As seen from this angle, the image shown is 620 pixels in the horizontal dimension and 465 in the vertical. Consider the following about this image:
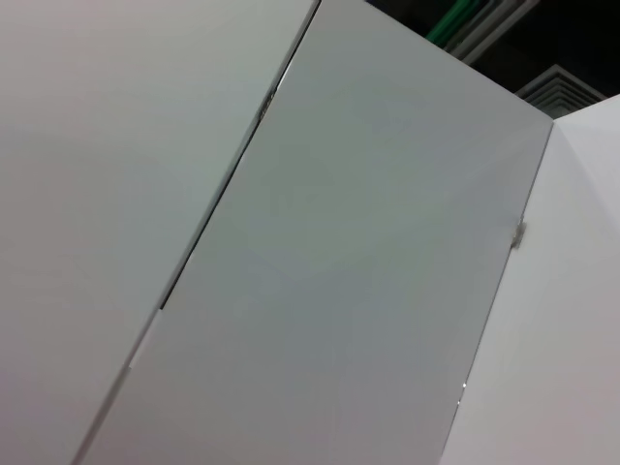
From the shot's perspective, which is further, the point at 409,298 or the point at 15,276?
the point at 409,298

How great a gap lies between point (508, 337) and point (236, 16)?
0.56m

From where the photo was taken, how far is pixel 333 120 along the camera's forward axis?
0.80 m

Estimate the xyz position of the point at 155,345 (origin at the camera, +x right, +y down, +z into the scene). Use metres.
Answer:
(-0.185, 0.127, 0.677)

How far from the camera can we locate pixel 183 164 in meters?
0.74

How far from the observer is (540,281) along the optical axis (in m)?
0.75

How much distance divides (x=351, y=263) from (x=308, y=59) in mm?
288

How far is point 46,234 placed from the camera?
2.238 feet

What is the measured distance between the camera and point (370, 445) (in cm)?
71.4

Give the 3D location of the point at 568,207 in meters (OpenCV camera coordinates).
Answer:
(0.330, -0.035, 0.777)

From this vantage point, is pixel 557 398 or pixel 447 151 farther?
pixel 447 151

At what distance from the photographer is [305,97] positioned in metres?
0.80

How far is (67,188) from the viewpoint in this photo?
702 millimetres

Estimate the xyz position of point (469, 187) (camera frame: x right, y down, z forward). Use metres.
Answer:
(0.215, -0.067, 0.829)

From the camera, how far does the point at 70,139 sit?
2.357 ft

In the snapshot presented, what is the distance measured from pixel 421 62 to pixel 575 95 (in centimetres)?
253.0

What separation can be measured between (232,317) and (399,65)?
0.43 meters

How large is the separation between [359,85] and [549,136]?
0.990ft

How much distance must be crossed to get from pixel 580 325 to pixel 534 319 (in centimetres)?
7.2

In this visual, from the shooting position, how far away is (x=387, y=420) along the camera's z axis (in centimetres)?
72.7

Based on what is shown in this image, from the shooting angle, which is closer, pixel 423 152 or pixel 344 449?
pixel 344 449
